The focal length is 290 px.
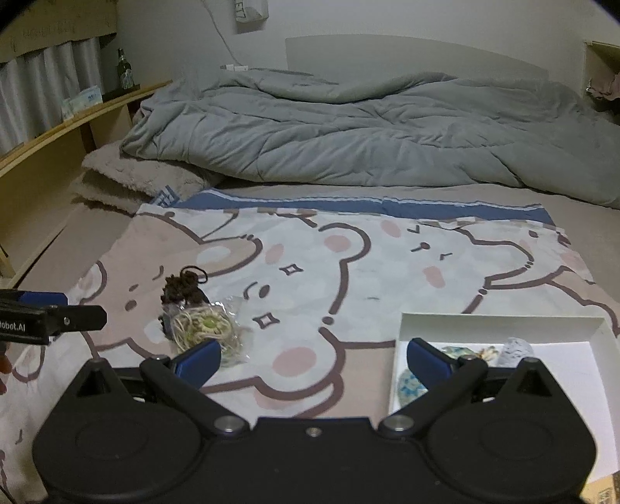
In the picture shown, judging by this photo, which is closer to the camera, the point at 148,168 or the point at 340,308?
the point at 340,308

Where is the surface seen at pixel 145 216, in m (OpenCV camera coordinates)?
(-0.388, -0.121, 0.568)

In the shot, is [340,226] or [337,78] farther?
[337,78]

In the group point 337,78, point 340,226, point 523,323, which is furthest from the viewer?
point 337,78

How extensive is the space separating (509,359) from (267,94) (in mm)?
956

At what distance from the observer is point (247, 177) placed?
0.713 meters

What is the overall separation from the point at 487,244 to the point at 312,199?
0.372 meters

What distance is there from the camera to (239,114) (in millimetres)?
715

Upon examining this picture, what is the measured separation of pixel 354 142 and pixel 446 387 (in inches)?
27.49

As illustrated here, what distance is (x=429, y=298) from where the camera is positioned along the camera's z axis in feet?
1.259

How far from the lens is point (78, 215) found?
67.2 centimetres

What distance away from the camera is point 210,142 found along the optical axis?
64.4cm

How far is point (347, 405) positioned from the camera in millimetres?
280

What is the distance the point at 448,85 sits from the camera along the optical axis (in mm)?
781

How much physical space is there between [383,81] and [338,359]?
941mm

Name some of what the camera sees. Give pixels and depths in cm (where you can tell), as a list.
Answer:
- rumpled grey duvet (369, 128): 70.8 cm
- wooden ledge (78, 120)
- grey scrunchie (517, 348): 25.5 cm
- blue patterned pouch (409, 385): 27.0 cm
- white box (500, 320): 28.8 cm

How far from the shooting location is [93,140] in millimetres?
886

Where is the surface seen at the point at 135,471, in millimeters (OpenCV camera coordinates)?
(-33, 37, 35)
